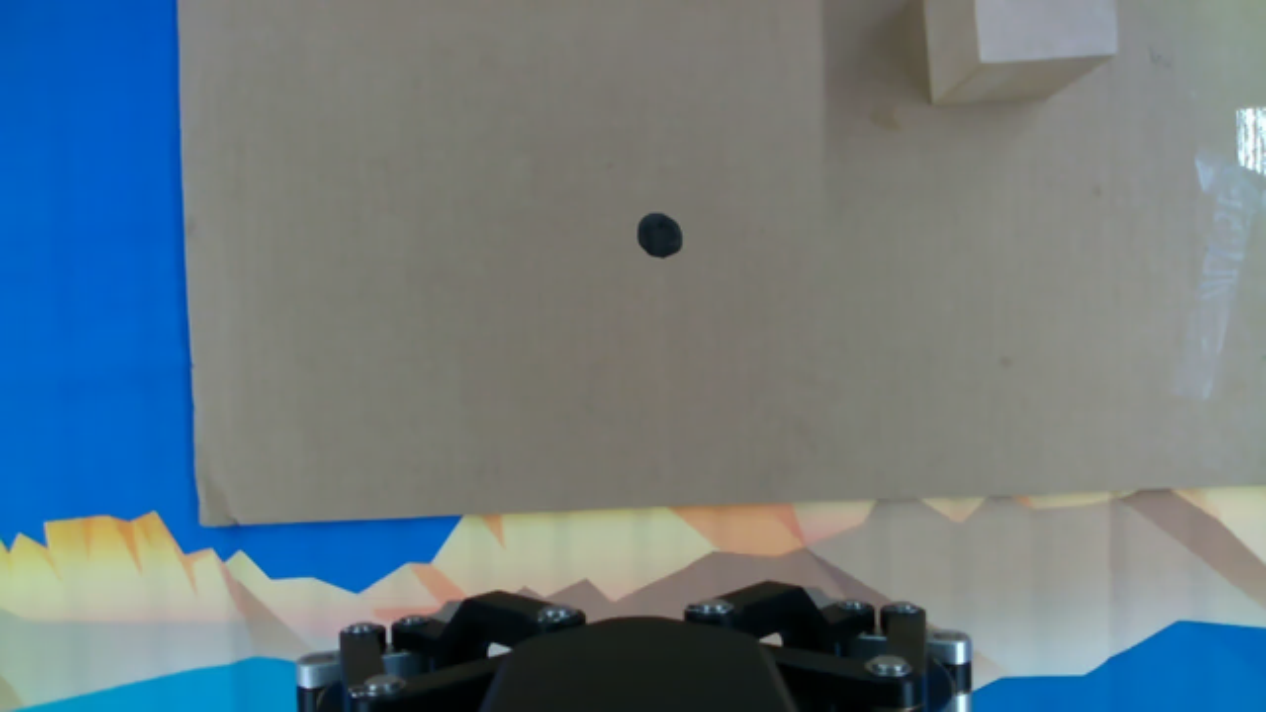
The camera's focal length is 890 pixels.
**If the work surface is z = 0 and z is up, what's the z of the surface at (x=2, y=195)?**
0.000 m.

